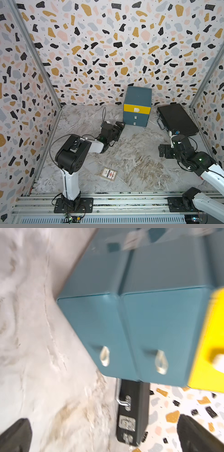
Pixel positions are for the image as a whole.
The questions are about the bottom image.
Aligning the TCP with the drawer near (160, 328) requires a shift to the right.
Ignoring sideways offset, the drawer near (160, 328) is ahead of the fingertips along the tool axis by 0.073 meters.
